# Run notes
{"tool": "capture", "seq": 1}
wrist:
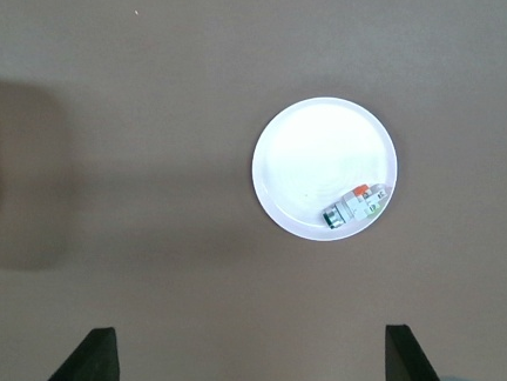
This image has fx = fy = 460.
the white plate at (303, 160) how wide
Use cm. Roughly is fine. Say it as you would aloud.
nineteen centimetres
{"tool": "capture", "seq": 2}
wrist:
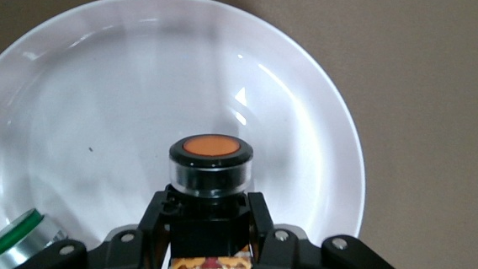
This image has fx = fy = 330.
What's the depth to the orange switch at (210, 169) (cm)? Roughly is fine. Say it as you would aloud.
twelve centimetres
